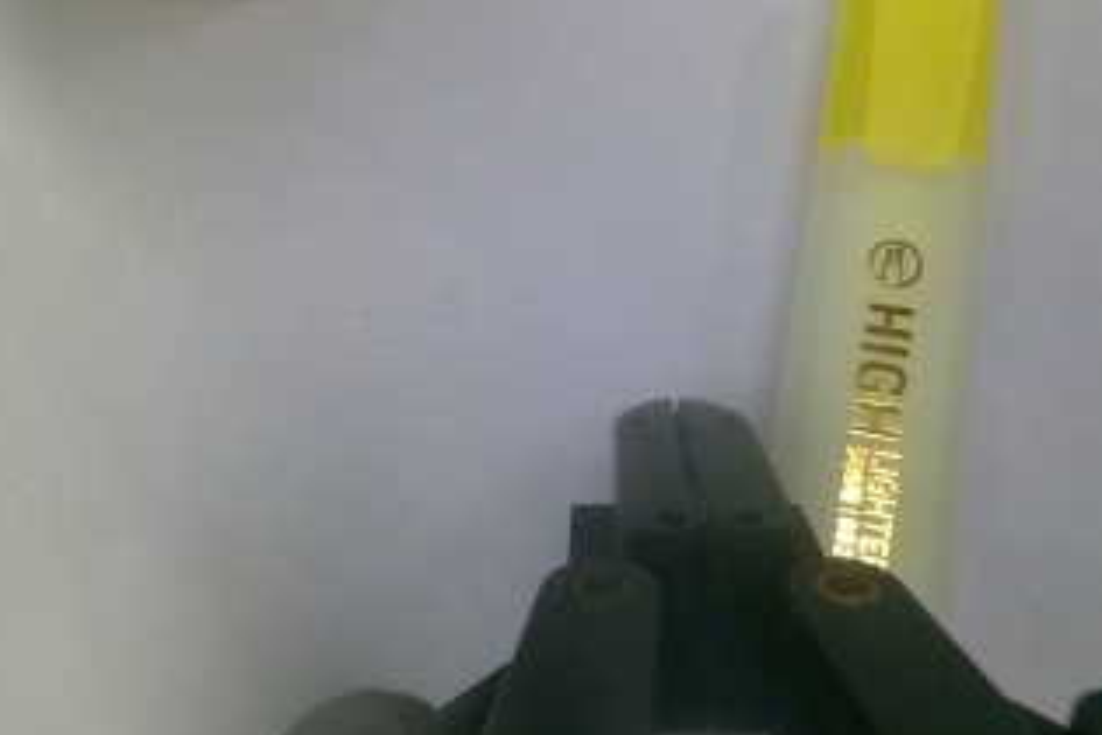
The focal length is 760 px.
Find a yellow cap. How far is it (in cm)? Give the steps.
Pixel: (914, 40)
Edges: (832, 71), (988, 85)
Size in pixels = sqrt((988 - 832)**2 + (85 - 71)**2) = 157 px
Physical size ~ 2.4 cm
Depth = focal length * physical size / size in pixels = 760 * 2.4 / 157 = 11.6 cm
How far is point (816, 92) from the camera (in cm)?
12.6
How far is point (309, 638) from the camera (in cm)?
11.4
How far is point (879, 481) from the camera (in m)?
0.111
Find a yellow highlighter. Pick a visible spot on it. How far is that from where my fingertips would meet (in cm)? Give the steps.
Where the fingertips would meet: pixel (667, 460), depth ~ 11.2 cm
Yellow highlighter: pixel (869, 414), depth ~ 11.3 cm
Forward = object depth - fingertip depth = 11.3 - 11.2 = 0.1 cm
Right of the fingertips ~ 3.0 cm
Down from the fingertips ~ -0.7 cm
Total distance = sqrt(forward**2 + right**2 + down**2) = sqrt(0.1**2 + 3.0**2 + (-0.7)**2) = 3.1 cm
